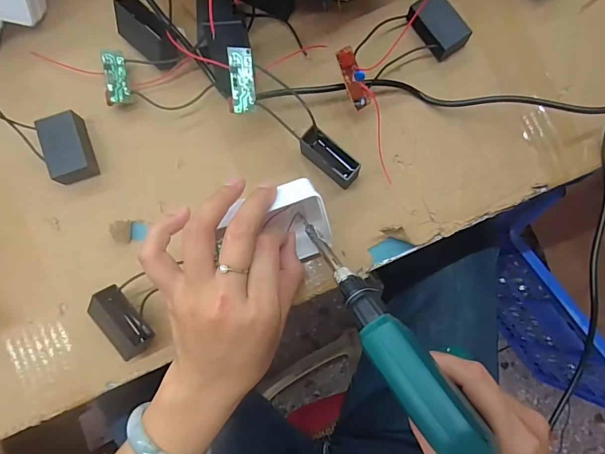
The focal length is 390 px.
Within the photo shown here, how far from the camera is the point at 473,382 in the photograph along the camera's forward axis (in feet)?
0.745

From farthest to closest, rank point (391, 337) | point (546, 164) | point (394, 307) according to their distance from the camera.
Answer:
point (394, 307), point (546, 164), point (391, 337)

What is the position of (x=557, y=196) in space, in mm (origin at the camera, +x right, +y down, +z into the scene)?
(441, -52, 651)

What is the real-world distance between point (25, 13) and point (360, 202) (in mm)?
295

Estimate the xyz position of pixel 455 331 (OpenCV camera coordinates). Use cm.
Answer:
(17.5, 11.8, 43.0)

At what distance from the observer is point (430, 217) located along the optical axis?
31.3cm

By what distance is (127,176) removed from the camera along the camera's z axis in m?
0.329

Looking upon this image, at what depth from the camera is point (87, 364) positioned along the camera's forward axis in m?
0.306

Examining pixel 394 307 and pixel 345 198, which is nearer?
pixel 345 198

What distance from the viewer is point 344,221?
1.045 feet

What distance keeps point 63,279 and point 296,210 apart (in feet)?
0.607

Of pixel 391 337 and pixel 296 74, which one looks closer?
pixel 391 337

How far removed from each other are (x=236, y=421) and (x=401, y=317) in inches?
8.98

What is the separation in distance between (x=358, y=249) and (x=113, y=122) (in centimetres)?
22.3

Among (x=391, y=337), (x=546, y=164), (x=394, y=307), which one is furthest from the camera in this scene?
(x=394, y=307)

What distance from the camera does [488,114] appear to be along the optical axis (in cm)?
32.6

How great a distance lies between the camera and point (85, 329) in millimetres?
310

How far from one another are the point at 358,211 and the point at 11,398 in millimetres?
293

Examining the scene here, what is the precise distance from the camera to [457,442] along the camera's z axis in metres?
0.180

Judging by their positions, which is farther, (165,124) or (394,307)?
(394,307)

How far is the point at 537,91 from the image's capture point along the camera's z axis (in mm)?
326

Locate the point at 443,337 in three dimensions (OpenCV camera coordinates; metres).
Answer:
(0.162, 0.127, 0.434)

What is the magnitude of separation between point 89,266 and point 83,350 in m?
0.063
